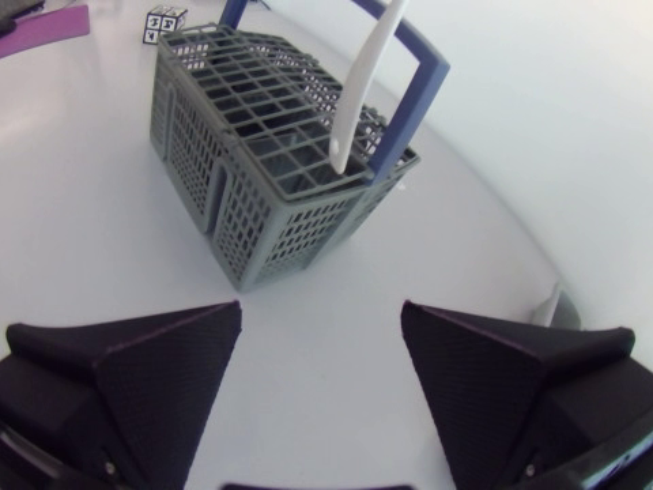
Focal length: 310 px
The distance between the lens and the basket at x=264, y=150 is 6.8 in.
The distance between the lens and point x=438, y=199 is 18.0 in.
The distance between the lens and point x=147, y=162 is 10.6 in.
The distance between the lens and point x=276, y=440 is 7.4 in.
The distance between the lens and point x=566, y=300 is 15.0 in.
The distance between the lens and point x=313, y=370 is 9.1 in.
